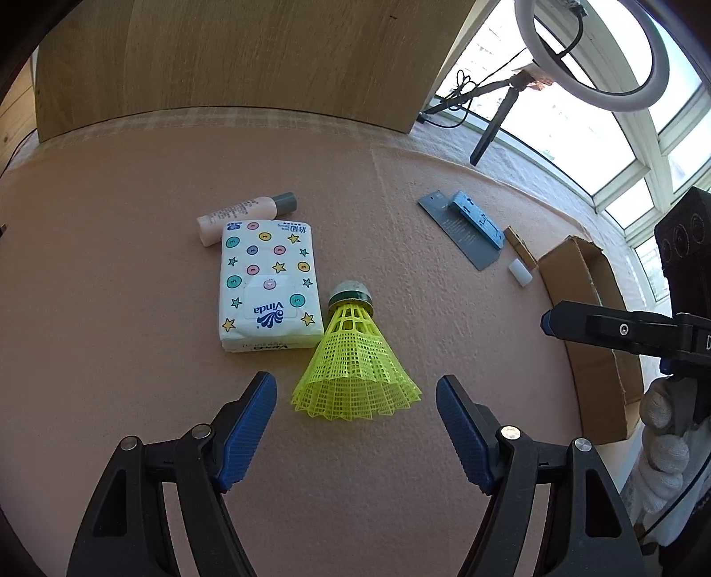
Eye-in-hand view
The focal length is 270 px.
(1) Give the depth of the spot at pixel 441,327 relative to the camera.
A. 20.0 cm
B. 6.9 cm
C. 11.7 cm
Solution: A.
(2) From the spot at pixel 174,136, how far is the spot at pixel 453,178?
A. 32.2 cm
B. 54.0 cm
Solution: A.
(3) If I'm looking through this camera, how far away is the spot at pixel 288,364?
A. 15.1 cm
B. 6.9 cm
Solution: A.
